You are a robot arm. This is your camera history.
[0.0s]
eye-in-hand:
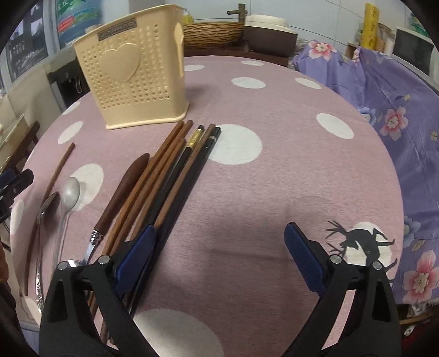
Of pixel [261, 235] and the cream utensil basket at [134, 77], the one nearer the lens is pixel [261, 235].
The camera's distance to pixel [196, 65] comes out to 40 cm.
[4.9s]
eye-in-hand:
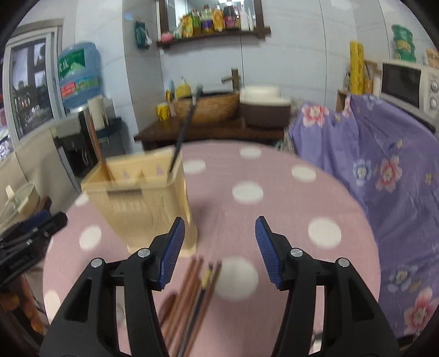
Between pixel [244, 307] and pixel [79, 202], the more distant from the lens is pixel [79, 202].
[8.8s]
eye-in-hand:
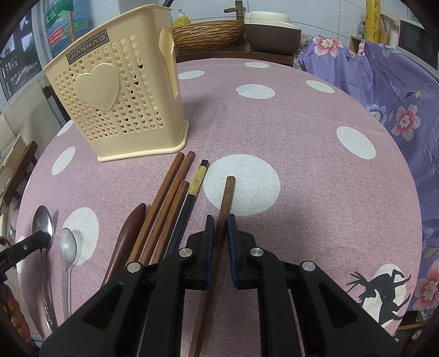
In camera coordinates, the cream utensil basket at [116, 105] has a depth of 13 cm.
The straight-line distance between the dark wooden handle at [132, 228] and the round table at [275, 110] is 23 cm.
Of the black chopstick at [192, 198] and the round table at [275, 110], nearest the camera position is the black chopstick.
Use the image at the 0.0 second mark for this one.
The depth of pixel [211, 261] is 11 cm.
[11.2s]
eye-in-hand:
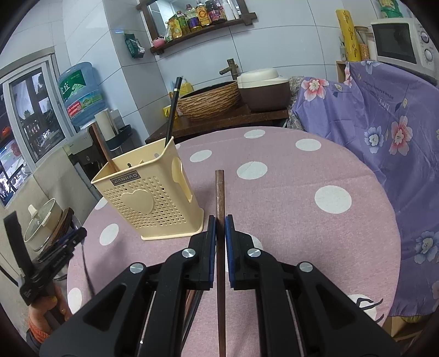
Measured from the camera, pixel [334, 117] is 56 cm away.
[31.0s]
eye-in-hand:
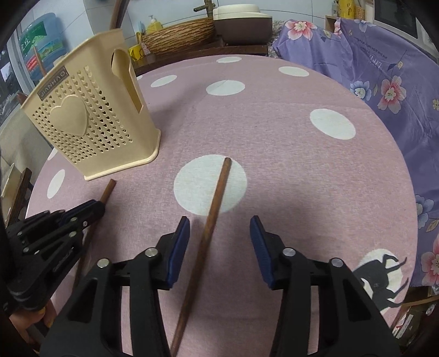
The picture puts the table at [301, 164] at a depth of 16 cm.
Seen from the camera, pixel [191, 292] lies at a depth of 10 cm.
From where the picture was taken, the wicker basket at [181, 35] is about 51 cm away.
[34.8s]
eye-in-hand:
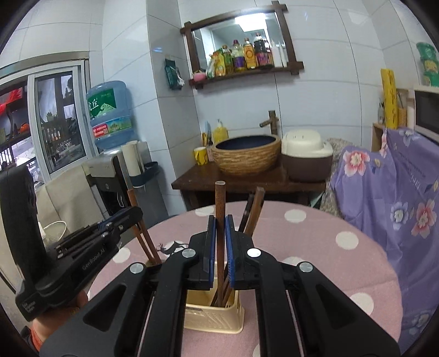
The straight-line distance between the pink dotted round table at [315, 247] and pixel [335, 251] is 6 cm.
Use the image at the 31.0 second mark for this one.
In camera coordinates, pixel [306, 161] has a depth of 16 cm.
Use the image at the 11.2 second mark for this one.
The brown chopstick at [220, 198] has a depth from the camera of 13 cm.
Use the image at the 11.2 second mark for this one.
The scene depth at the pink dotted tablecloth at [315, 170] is 31 cm.
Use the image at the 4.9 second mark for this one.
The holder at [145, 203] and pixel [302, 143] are 68 cm apart.
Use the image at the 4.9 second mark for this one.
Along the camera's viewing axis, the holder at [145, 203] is 18 cm out.
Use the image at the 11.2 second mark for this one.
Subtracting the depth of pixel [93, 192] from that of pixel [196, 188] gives -57 cm.
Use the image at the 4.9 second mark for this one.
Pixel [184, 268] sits 24 cm from the camera.
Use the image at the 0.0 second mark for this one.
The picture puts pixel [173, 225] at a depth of 13 cm.
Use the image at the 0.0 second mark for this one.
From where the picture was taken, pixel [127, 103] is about 19 cm away.
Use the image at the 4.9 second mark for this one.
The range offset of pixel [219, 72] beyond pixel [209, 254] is 73 cm.
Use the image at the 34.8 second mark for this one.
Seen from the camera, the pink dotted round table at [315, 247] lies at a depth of 35 cm.
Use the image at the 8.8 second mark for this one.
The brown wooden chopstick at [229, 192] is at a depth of 14 cm.
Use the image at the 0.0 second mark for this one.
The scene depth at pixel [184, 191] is 14 cm.
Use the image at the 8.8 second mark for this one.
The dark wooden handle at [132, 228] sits 12 cm from the camera.
